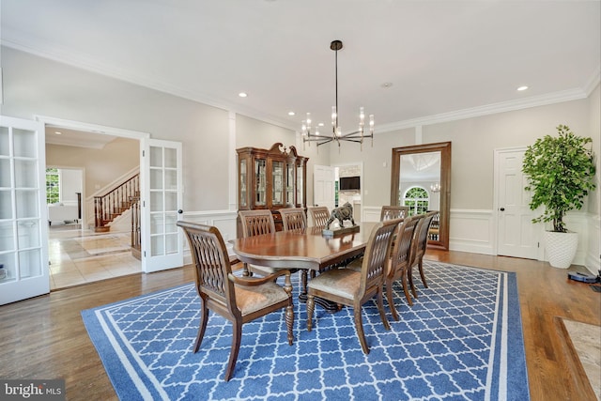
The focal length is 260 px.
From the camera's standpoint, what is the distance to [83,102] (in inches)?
125

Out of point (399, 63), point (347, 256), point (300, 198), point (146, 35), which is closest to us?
point (347, 256)

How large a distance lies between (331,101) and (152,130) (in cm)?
287

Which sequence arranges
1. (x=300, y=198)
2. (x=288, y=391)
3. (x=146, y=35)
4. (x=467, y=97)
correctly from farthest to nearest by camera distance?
(x=300, y=198) > (x=467, y=97) > (x=146, y=35) > (x=288, y=391)

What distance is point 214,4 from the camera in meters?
2.25

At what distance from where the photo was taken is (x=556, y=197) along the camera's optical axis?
389cm

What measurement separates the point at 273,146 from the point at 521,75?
12.6 ft

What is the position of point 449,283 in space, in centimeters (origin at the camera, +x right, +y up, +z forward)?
(189, -105, 332)

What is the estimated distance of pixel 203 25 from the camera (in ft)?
8.35

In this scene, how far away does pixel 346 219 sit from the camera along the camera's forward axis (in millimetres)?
2955

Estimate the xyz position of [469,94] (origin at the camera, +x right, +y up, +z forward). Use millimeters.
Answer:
(2728, 1717, 4238)

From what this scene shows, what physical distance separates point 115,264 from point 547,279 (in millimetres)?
6313

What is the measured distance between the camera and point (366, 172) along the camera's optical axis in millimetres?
6398

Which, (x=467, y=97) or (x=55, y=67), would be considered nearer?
(x=55, y=67)

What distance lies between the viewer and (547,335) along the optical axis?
6.95 feet

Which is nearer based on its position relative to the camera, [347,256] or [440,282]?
[347,256]

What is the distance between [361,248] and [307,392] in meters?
1.08

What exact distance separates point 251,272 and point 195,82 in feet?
9.57

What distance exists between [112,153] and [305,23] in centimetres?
918

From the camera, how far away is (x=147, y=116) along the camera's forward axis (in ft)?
12.2

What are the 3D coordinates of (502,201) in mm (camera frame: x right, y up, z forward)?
(3682, -17, 4766)

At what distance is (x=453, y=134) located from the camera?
17.2 feet
